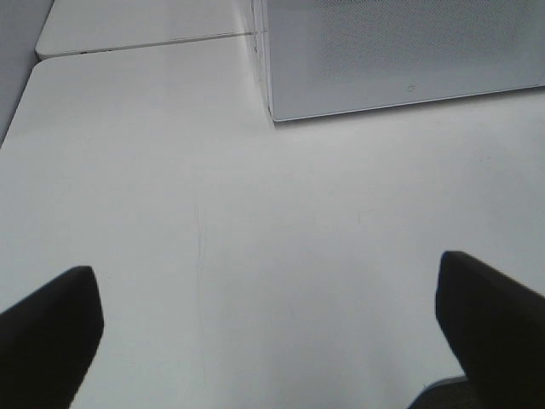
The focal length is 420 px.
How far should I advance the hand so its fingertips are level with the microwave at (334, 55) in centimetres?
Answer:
37.5
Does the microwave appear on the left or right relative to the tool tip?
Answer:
right
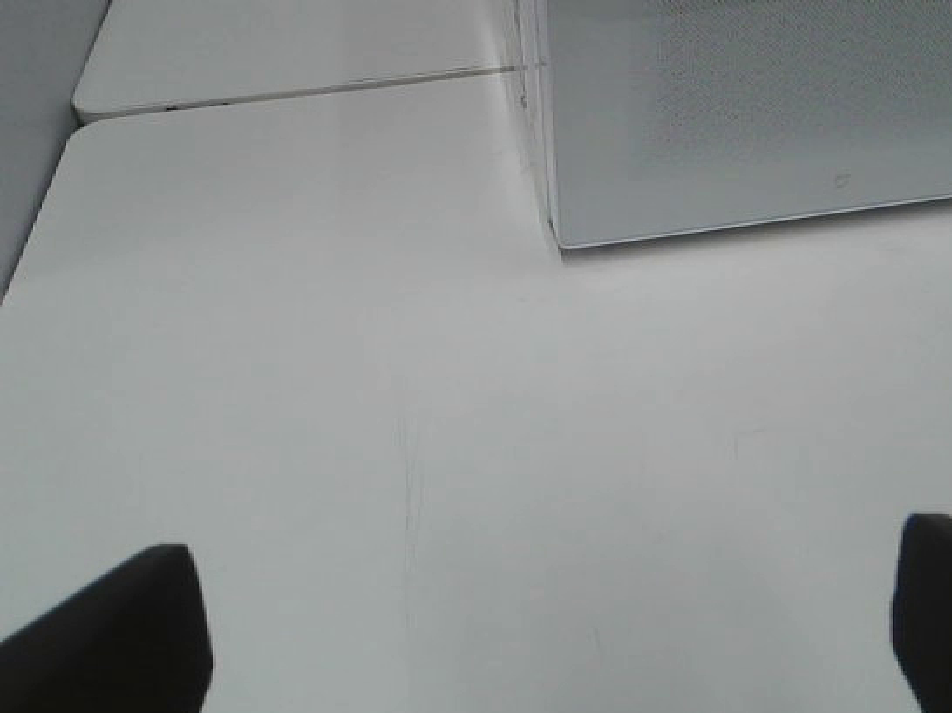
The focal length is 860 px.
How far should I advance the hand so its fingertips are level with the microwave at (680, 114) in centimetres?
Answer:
37.4
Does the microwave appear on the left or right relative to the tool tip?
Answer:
right
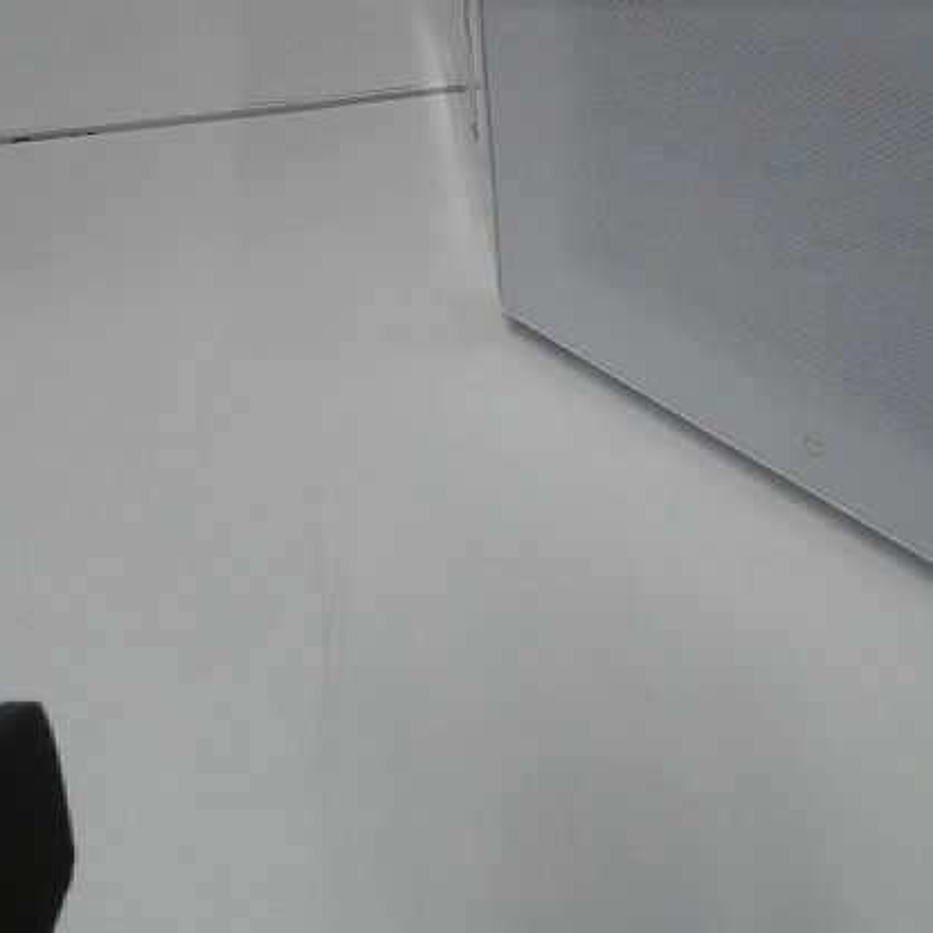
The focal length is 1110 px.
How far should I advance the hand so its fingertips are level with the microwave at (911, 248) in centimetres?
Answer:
24.0
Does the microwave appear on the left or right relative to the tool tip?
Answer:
right
